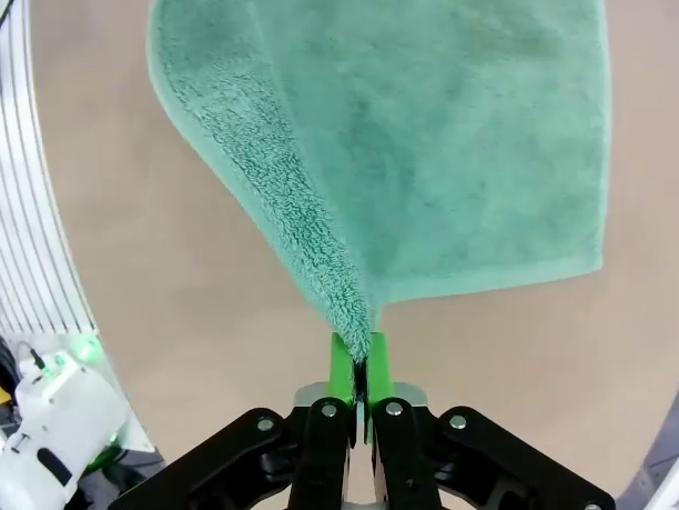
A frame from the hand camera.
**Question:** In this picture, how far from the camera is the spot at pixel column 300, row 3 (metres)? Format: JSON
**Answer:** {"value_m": 0.218}

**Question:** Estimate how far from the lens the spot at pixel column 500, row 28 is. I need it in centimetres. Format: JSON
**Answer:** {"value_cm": 21.4}

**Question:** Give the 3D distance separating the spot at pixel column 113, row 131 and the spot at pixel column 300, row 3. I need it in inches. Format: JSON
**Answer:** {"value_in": 6.3}

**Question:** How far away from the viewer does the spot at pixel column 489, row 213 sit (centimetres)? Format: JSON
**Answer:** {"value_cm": 26.3}

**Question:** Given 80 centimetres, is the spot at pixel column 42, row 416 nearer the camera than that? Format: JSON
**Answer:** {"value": true}

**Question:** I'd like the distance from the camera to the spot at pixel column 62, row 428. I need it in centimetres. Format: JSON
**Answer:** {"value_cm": 41.5}

